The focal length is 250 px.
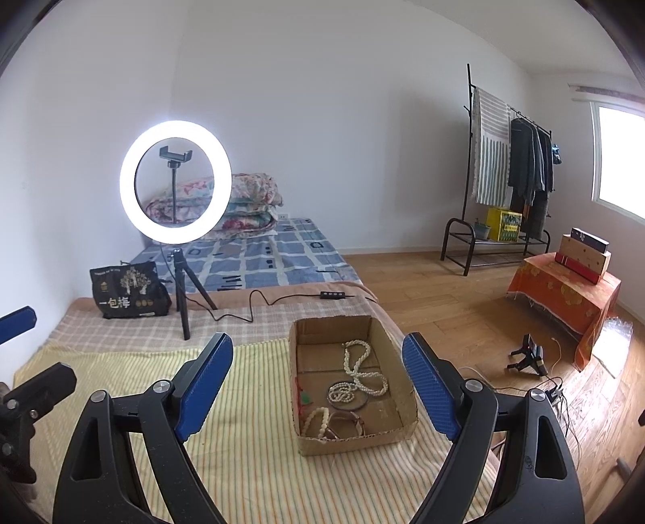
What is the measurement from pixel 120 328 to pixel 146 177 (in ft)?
3.383

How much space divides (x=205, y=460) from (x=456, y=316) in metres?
1.287

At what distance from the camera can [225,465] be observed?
0.243 meters

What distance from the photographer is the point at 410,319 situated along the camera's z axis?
3.755ft

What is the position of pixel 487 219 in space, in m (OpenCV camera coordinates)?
(1.472, -0.421, 1.750)

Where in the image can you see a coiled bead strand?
(342,393)

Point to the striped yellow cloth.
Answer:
(250, 464)

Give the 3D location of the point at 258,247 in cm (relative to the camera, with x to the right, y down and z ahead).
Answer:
(-27.6, -9.7, 113.4)

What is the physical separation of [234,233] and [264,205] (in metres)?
0.219

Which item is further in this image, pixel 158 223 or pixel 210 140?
pixel 158 223

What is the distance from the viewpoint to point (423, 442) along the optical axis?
0.280 metres

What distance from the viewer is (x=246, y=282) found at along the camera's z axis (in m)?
0.795

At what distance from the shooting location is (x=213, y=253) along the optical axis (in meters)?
1.033

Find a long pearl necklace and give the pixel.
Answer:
[381, 391]

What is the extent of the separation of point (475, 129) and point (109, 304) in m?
2.263

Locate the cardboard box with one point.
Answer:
[397, 355]

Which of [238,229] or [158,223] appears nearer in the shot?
[158,223]

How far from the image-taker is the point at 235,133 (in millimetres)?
1450

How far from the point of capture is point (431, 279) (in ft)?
5.104

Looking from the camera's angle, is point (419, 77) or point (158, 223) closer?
point (158, 223)

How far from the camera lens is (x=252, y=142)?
1.501 m
